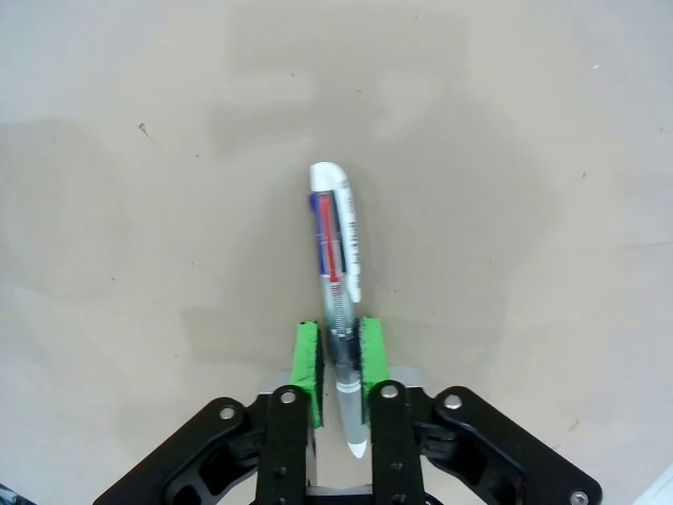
Q1. camera to the white pen seen at (338, 233) distance pls
Measure in cm.
A1. Judging by eye, the white pen seen at (338, 233) is 12.6 centimeters from the camera.

Q2. If I'm looking through this camera, how far away is the table seen at (525, 159)? Measure in cm.
A2. The table seen at (525, 159) sits 12.2 centimeters from the camera.

Q3. For this image, determine the depth of the point at (411, 210). Measure in cm.
A3. Relative to the camera, the point at (411, 210) sits at a depth of 13.0 centimeters.

Q4. Say which is nearer to the lens: the point at (155, 246) or the point at (537, 433).
A4. In the comparison between the point at (155, 246) and the point at (537, 433), the closer to the camera is the point at (155, 246).

